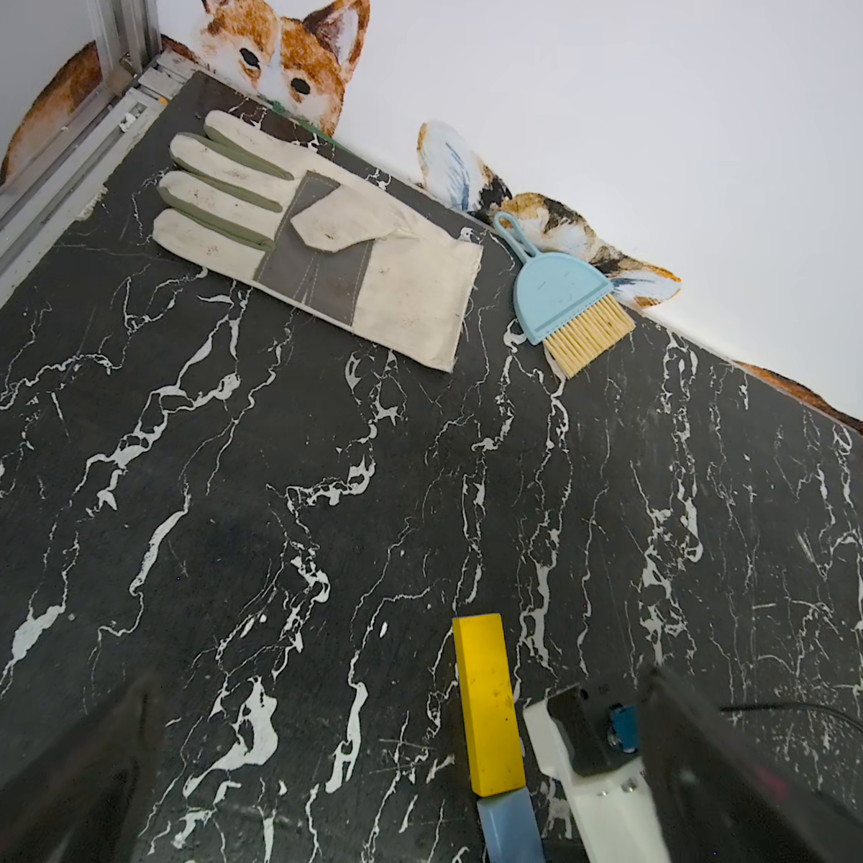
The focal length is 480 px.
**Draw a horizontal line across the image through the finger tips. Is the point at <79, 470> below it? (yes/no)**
No.

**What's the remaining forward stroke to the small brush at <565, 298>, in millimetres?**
Moving straight along its axis, the tool tip reaches the level of the small brush at <565, 298> after 382 mm.

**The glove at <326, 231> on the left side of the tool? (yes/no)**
yes

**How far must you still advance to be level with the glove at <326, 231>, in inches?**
Measured along the approach axis, the fingertips are short of the glove at <326, 231> by 13.6 in.

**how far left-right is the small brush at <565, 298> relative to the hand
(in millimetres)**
For the fingers to line up with the small brush at <565, 298>, the hand should shift 148 mm to the right.

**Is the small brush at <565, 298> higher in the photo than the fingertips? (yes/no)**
Yes.

